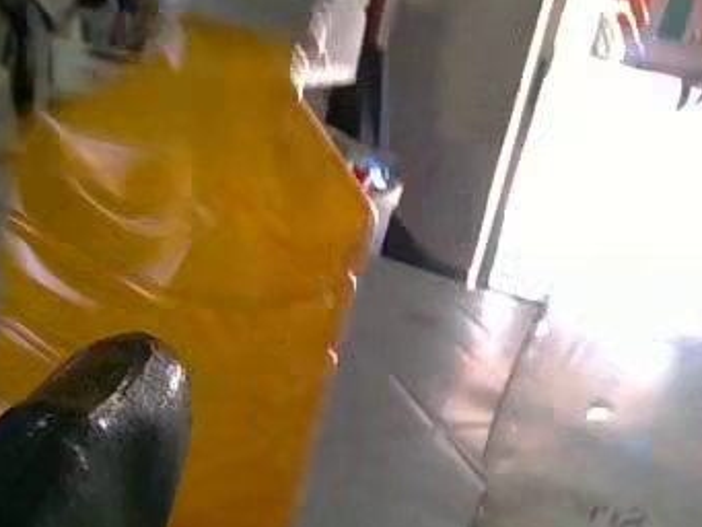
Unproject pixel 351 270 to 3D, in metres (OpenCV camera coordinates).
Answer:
(0.000, 0.002, 0.155)

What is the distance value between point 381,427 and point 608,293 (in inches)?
11.51

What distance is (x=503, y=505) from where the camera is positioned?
18.6 centimetres

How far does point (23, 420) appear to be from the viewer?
74 millimetres

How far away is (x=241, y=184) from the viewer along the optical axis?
0.148 metres

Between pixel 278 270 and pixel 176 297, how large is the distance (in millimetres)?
18

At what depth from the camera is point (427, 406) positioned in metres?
0.487

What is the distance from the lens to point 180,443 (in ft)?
0.326

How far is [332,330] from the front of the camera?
0.154m

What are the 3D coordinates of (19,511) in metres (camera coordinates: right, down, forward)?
(-0.025, 0.019, 0.064)

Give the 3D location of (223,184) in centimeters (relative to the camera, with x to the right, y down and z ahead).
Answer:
(-2.2, -1.3, 14.7)

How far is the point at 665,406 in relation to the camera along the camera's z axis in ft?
0.514

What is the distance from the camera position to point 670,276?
6.43 inches

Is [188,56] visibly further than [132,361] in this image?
Yes

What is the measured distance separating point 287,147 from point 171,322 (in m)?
0.037

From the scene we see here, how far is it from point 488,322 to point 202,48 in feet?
1.804

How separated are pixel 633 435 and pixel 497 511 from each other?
4.2cm

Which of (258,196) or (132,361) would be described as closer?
(132,361)

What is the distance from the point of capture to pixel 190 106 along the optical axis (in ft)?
0.482
